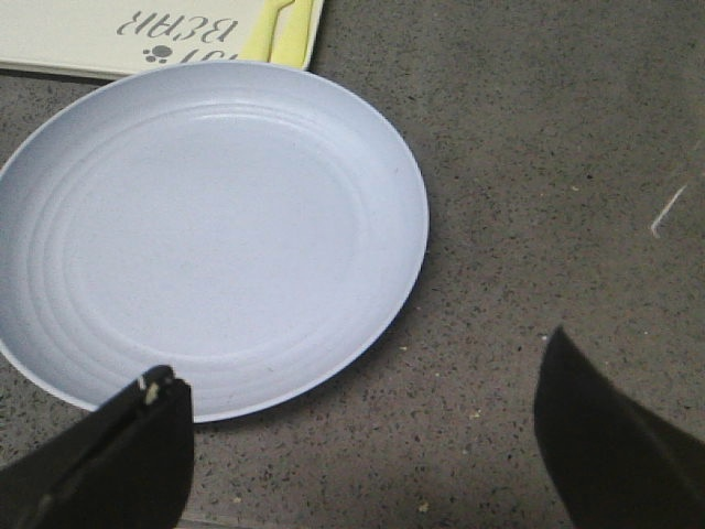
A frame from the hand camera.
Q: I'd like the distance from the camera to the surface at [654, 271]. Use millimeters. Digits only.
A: 302
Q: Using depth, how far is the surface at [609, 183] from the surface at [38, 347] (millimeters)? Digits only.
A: 325
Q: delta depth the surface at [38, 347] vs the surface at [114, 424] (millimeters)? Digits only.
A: 162
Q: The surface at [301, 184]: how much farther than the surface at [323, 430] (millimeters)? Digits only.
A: 78
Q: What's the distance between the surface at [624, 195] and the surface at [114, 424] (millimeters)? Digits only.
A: 324
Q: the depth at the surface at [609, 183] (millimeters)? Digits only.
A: 336
